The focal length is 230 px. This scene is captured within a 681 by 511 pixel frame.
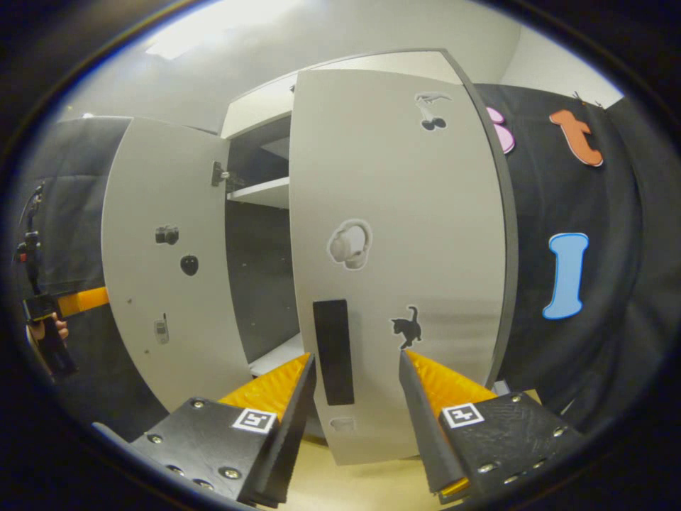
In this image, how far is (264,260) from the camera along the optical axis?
55.4 cm

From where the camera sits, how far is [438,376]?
10.2 cm

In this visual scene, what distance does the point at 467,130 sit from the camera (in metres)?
0.232

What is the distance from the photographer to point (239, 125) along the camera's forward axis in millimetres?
385

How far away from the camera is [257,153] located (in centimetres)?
50.2

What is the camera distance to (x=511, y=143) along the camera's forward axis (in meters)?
0.485

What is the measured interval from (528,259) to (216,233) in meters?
0.797

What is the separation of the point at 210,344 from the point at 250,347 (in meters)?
0.134

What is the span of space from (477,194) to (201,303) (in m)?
0.479

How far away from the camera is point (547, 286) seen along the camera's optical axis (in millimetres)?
464

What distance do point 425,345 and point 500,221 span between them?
8.18 inches

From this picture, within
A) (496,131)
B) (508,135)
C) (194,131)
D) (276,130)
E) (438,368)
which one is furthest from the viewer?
(508,135)

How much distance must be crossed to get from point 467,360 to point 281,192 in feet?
1.538

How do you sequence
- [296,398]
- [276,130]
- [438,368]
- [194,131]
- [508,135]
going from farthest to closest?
[508,135], [276,130], [194,131], [438,368], [296,398]

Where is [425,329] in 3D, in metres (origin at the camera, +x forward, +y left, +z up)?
(0.264, -0.108, -0.108)

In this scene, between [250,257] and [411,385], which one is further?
[250,257]

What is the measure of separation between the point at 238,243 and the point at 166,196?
0.689 ft

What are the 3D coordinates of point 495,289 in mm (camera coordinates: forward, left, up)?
(241, -198, -48)

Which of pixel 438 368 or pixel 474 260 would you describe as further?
pixel 474 260

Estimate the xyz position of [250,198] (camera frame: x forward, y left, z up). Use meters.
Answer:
(0.461, 0.200, 0.142)

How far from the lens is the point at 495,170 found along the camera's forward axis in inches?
9.02

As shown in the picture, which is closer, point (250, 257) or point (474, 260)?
point (474, 260)

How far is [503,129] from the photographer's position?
0.489 m
